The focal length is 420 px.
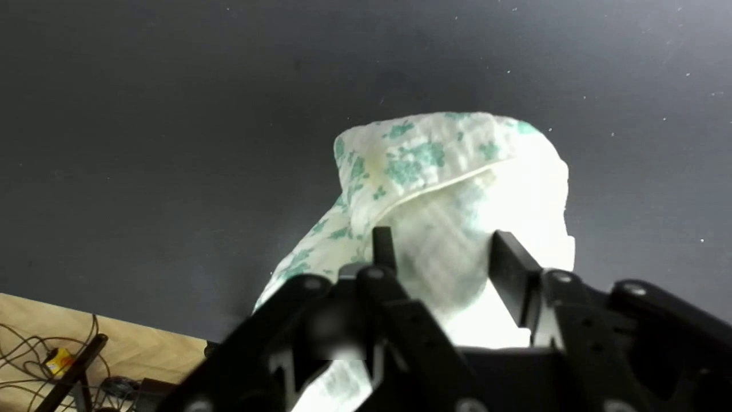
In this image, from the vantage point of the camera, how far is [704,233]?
1.149ft

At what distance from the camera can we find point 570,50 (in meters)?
0.282

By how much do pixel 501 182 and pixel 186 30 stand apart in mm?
252

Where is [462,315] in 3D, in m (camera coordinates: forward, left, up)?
(0.160, -0.036, -0.041)

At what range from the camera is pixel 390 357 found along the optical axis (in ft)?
0.307

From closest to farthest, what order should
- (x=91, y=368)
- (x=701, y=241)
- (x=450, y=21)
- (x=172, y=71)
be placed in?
(x=450, y=21)
(x=172, y=71)
(x=701, y=241)
(x=91, y=368)

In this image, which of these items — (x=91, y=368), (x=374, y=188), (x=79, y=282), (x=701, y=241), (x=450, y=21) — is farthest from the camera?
(x=91, y=368)

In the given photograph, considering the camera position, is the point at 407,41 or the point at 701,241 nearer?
the point at 407,41

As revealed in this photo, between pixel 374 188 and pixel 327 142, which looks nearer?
pixel 374 188

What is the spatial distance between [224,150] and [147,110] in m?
0.065

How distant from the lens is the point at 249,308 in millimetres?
447

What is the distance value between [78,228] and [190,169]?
0.480 ft

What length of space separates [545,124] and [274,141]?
0.209m

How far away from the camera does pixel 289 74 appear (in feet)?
1.009

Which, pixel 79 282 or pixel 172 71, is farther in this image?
pixel 79 282

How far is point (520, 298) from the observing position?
136 millimetres

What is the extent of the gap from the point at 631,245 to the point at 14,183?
554 millimetres

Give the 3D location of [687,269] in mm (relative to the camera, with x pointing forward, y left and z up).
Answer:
(372, -282, -55)

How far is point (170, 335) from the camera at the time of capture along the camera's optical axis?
163.3cm

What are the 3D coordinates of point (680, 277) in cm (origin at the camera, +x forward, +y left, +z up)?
(37.7, -28.0, -6.3)

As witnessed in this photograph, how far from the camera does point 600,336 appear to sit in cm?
9.2

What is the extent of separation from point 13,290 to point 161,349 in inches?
54.05

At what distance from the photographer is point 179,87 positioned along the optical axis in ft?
1.050
